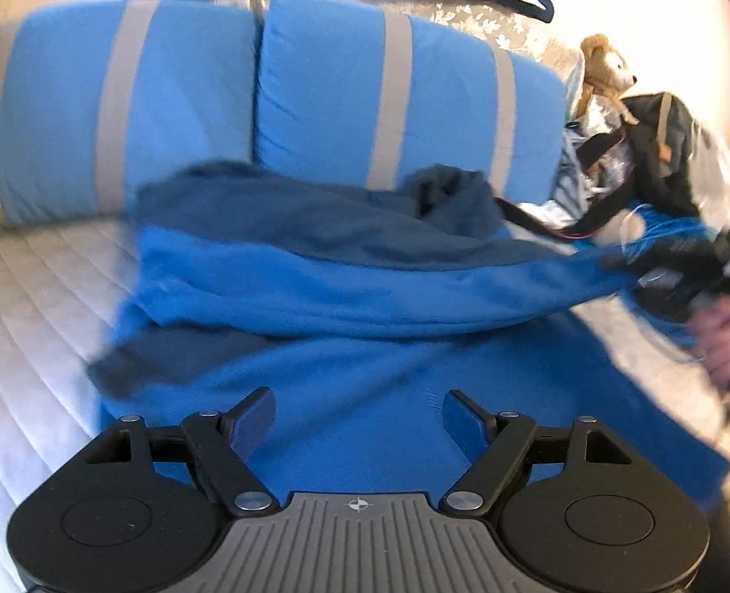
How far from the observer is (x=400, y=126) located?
468 millimetres

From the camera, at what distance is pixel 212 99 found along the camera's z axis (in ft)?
1.21

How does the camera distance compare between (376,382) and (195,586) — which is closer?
(195,586)

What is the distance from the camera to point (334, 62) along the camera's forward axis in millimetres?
408

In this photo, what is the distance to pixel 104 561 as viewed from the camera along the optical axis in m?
0.03

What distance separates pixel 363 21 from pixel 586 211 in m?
0.53

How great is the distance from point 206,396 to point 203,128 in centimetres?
34.0

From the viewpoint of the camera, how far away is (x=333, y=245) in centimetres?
32.5

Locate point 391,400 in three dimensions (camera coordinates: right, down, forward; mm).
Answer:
(19, 74, 249)

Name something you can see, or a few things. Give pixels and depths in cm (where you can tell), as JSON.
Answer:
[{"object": "blue fleece jacket", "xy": [341, 334], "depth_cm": 25.7}, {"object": "quilted bed", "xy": [33, 296]}, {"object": "striped blue pillows", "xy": [322, 94], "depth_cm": 42.1}]

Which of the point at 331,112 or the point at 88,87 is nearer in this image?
the point at 88,87

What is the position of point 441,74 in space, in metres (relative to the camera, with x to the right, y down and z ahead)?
(0.117, -0.335, 0.458)

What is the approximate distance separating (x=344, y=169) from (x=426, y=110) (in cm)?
15.4

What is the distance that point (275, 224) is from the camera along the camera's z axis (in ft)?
1.06

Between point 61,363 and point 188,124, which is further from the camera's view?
point 188,124

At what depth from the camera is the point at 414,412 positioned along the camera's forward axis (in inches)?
9.67

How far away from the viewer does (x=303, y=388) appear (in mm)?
221

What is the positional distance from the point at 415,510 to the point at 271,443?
0.536 feet
